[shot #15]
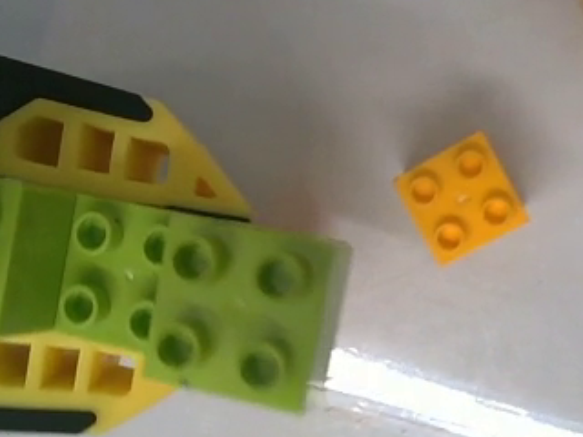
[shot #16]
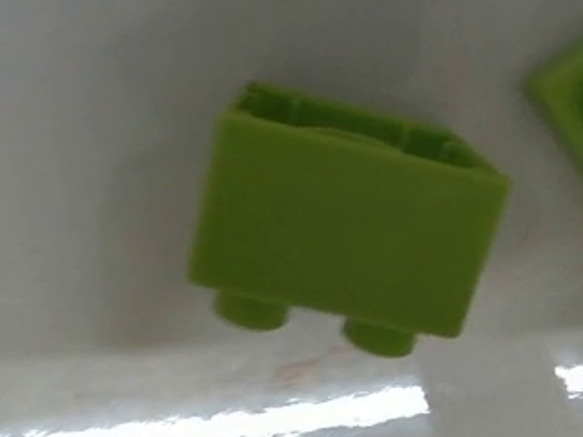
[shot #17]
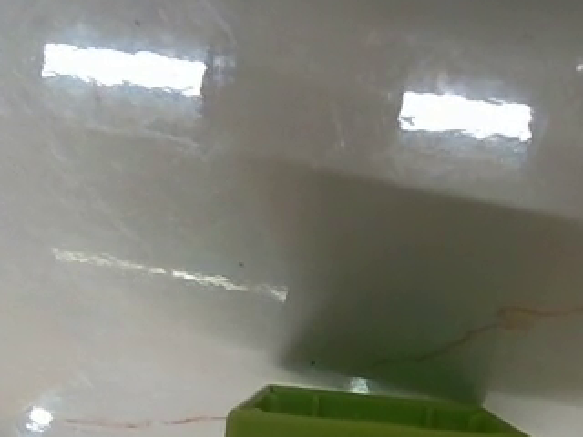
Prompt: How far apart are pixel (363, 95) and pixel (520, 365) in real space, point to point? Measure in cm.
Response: About 4.4 cm, straight-line.

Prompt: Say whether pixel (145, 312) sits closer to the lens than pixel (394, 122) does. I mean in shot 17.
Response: no

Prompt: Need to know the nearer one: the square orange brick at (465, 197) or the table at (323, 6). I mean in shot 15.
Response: The square orange brick is closest.

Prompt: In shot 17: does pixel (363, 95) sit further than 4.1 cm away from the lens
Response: yes

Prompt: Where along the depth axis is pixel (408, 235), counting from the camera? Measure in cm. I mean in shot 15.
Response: Roughly 26.0 cm from the viewpoint.

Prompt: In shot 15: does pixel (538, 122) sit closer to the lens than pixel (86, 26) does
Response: yes

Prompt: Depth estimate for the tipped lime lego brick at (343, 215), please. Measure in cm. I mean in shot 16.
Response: 7.6 cm from the camera.

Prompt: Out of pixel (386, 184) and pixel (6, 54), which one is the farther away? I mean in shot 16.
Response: Pixel (6, 54), by depth.

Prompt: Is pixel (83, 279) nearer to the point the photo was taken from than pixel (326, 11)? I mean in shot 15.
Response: yes

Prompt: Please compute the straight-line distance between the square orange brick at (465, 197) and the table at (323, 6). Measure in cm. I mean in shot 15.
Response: Best guess: 9.0 cm.

